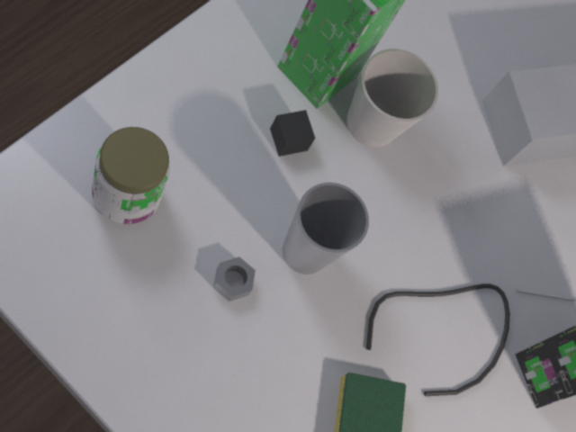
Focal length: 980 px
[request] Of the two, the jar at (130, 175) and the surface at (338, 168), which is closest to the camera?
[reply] The jar at (130, 175).
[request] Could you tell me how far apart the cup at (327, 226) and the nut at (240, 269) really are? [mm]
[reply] 104 mm.
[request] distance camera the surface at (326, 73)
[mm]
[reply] 1069 mm.
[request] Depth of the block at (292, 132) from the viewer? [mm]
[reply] 1073 mm.
